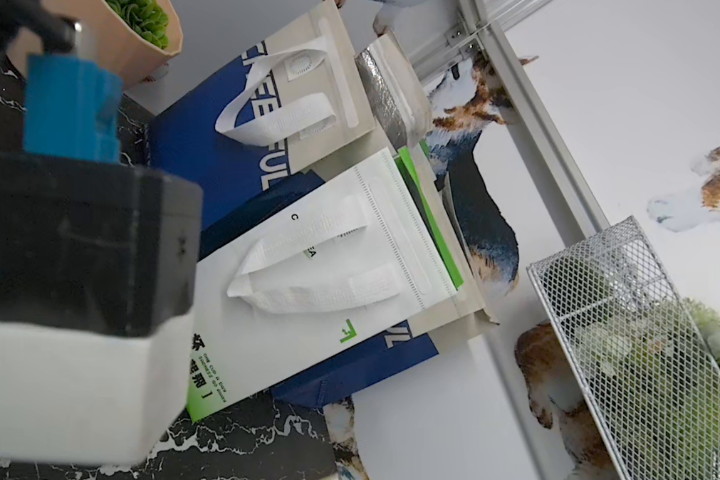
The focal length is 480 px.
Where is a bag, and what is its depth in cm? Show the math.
Position in the image: (336, 269)
Edges: (263, 222), (328, 357)
Span in pixels = sqrt((328 - 263)**2 + (357 - 222)**2) = 150 px
Physical span ~ 11.7 cm
Distance = focal length * physical span / span in pixels = 480 * 11.7 / 150 = 37.4 cm
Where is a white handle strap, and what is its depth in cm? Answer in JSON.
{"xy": [308, 112], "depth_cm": 42.8}
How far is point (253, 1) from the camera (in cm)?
59.6
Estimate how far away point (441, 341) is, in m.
0.567
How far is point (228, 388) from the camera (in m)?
0.428
